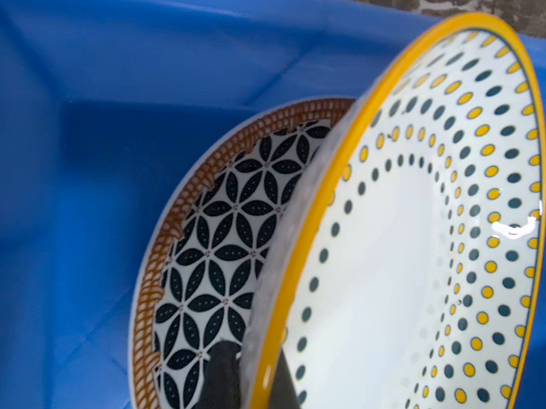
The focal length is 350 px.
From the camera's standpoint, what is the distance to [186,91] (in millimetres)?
161

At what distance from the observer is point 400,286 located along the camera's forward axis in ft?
0.556

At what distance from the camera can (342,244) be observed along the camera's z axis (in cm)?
12.8

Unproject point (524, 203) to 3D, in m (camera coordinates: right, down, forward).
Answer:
(0.128, -0.002, 0.192)

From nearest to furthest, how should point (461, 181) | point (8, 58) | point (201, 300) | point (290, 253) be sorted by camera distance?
point (290, 253) → point (8, 58) → point (201, 300) → point (461, 181)

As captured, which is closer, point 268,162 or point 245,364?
point 245,364

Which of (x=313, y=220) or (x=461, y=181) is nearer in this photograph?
(x=313, y=220)

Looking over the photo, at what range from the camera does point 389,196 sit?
5.70 inches

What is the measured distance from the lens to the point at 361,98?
8.4 centimetres

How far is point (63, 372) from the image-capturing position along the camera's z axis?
0.539ft

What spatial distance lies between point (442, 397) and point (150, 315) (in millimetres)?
157

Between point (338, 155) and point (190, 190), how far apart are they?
3.33 inches

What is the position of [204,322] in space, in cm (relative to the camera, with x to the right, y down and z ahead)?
(-3.0, 4.6, 15.3)

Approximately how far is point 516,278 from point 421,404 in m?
0.080

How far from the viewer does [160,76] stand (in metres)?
0.140

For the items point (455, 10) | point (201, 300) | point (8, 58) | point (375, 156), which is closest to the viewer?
point (8, 58)

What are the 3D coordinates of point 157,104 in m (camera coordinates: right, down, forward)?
(-0.061, -0.049, 0.176)

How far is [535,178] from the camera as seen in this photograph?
185 millimetres

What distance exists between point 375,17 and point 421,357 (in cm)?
15.7

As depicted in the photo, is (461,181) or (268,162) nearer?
(268,162)

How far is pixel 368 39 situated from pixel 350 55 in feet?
0.039

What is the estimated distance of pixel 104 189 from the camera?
0.554 ft

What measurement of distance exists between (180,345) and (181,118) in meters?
0.103
